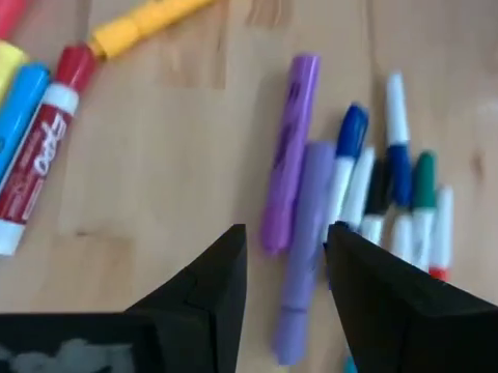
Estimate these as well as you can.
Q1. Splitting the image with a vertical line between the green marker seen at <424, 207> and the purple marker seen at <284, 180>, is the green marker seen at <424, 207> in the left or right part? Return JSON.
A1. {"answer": "right"}

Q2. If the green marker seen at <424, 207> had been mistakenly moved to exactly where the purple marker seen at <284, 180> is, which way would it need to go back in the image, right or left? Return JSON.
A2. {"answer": "right"}

